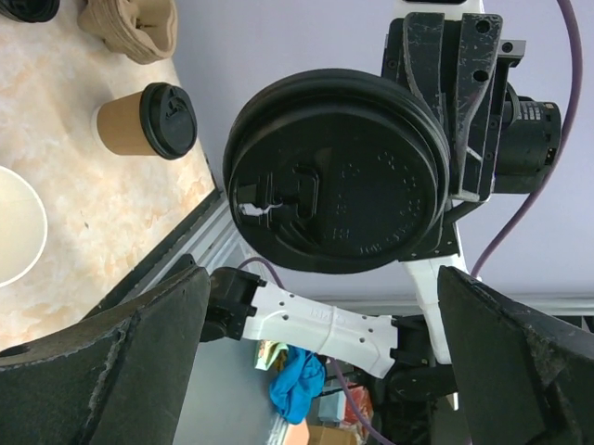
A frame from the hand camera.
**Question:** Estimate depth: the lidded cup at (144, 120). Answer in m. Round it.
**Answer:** 0.45 meters

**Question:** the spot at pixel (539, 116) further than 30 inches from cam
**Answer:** nope

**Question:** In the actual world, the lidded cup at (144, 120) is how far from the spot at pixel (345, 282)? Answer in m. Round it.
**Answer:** 0.57 meters

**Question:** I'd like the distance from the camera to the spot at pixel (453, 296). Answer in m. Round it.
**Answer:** 0.13 meters

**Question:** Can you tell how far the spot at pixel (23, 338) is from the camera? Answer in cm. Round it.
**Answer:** 40 centimeters

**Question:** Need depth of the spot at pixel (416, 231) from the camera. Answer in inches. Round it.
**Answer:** 6 inches

